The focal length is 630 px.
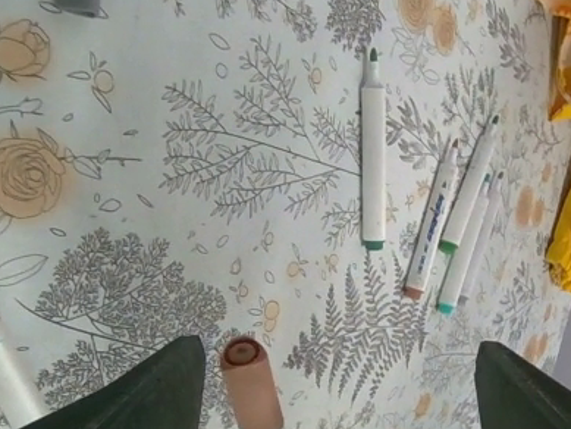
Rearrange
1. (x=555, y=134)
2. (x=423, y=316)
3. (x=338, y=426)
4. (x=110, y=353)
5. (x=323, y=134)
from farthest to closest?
(x=555, y=134)
(x=423, y=316)
(x=338, y=426)
(x=323, y=134)
(x=110, y=353)

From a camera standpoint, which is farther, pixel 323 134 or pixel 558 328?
pixel 558 328

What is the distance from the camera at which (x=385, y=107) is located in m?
0.367

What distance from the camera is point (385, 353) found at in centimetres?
41.3

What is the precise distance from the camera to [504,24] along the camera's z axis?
0.467 meters

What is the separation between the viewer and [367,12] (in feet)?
1.118

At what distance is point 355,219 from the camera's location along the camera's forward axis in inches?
14.29

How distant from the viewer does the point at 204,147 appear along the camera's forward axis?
27.2cm

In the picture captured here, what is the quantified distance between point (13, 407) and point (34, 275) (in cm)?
4.5

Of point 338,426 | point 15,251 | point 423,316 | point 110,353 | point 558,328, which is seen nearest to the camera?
point 15,251

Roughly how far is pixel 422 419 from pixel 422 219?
0.164 meters

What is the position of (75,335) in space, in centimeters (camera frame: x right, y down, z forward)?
(-7.7, 4.5, 23.9)

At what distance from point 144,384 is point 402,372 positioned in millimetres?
353

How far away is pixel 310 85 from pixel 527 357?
0.465 meters

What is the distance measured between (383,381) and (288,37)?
23.6 centimetres

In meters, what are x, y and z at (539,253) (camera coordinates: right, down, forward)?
(0.257, 0.039, 0.614)

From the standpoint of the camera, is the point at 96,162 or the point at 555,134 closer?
the point at 96,162

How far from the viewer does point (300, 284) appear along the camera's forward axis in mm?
334

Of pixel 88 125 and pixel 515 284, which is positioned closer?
pixel 88 125

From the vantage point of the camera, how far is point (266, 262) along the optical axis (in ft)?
1.021

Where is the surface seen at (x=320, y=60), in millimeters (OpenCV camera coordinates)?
(18, -75, 318)

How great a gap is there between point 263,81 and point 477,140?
0.757 feet

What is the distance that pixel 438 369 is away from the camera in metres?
0.479
